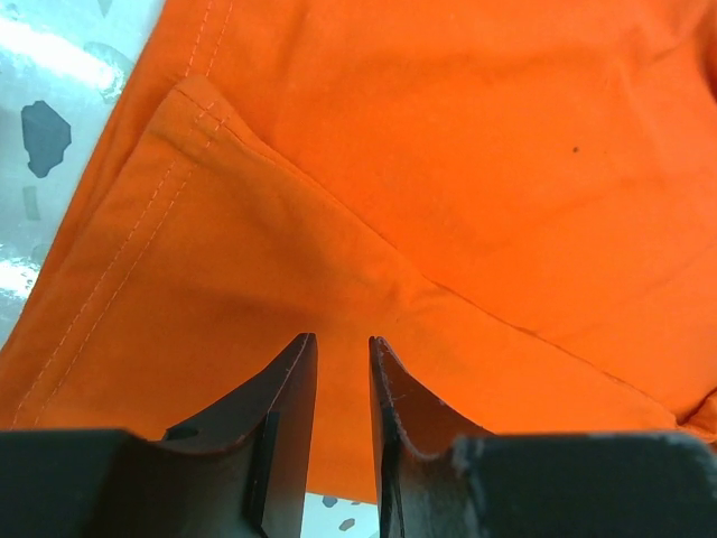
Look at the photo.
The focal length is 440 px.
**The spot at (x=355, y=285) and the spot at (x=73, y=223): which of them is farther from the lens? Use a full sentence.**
Of the spot at (x=355, y=285) and the spot at (x=73, y=223), the one with the larger depth is the spot at (x=355, y=285).

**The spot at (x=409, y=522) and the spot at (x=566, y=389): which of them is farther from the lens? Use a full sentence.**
Of the spot at (x=409, y=522) and the spot at (x=566, y=389), the one with the larger depth is the spot at (x=566, y=389).

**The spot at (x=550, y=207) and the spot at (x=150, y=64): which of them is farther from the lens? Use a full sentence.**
Of the spot at (x=550, y=207) and the spot at (x=150, y=64), the one with the larger depth is the spot at (x=550, y=207).

